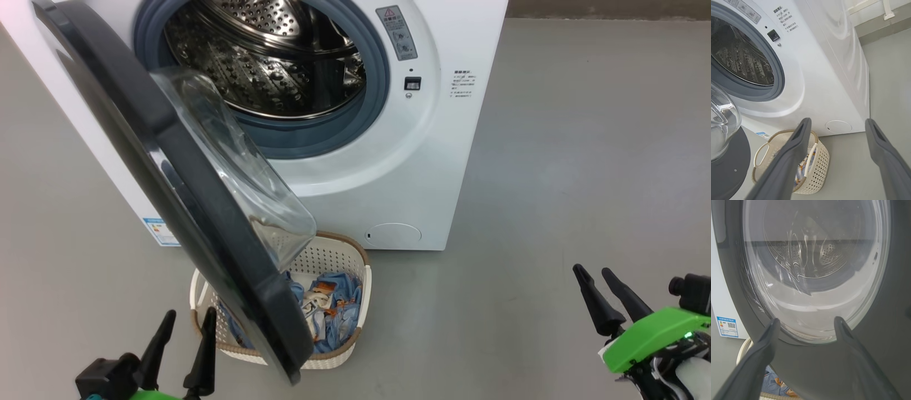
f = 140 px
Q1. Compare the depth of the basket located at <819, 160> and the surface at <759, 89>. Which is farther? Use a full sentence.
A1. Measured from the camera, the farther of the basket located at <819, 160> and the surface at <759, 89> is the surface at <759, 89>.

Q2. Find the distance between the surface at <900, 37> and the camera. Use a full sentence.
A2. Looking through the camera, the surface at <900, 37> is about 780 millimeters away.

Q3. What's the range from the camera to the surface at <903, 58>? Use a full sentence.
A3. In camera coordinates, the surface at <903, 58> has a depth of 657 millimeters.

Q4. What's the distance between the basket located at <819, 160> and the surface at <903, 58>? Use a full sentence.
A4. A string stretched from the basket located at <819, 160> to the surface at <903, 58> would measure 653 millimeters.

